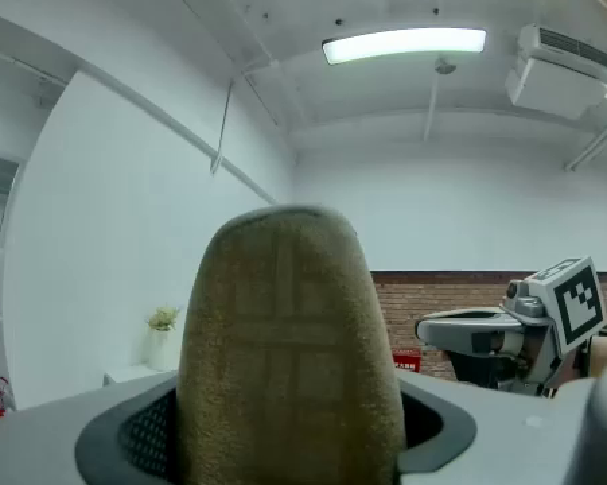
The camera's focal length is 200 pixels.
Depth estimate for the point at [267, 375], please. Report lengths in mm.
59 mm
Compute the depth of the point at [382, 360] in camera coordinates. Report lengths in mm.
60 mm
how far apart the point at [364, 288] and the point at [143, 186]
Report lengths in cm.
115.4 cm
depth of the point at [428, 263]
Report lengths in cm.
192.5 cm
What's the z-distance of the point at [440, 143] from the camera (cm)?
215.5 cm
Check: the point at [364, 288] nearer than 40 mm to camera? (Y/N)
N
